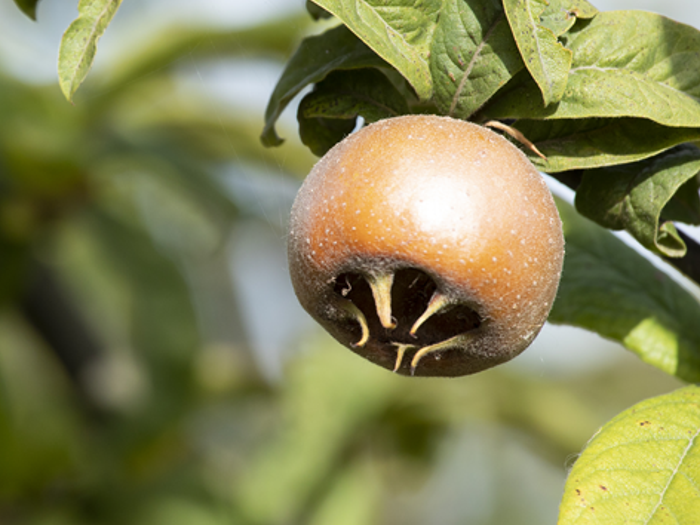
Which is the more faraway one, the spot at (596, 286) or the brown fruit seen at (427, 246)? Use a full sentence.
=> Between the brown fruit seen at (427, 246) and the spot at (596, 286), the one that lies farther from the camera is the spot at (596, 286).
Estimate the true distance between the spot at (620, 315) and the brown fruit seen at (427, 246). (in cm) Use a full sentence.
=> The actual distance between the spot at (620, 315) and the brown fruit seen at (427, 246) is close to 6.8 centimetres.
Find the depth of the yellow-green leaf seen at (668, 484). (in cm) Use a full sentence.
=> The yellow-green leaf seen at (668, 484) appears at a camera distance of 24.6 centimetres.
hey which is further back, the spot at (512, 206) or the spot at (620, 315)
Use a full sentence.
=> Given the spot at (512, 206) and the spot at (620, 315), the farther one from the lens is the spot at (620, 315).
